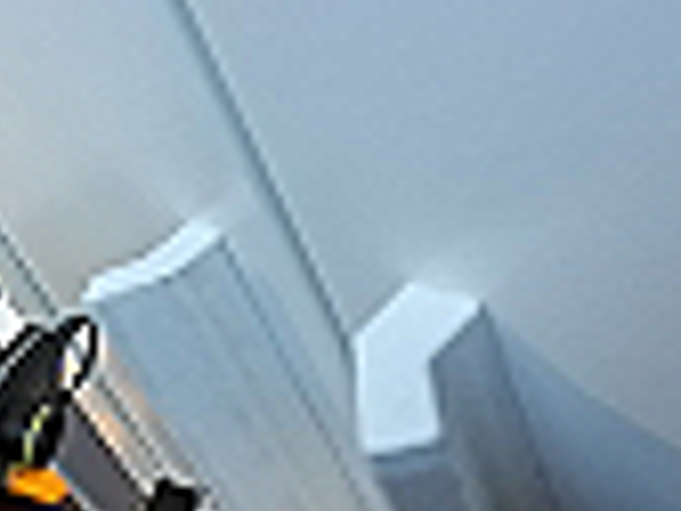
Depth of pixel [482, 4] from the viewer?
about 7.3cm
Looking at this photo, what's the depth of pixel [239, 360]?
about 15.5cm
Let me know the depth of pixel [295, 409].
about 16.3cm
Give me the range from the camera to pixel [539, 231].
about 8.8cm
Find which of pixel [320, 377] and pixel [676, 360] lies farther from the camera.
pixel [320, 377]
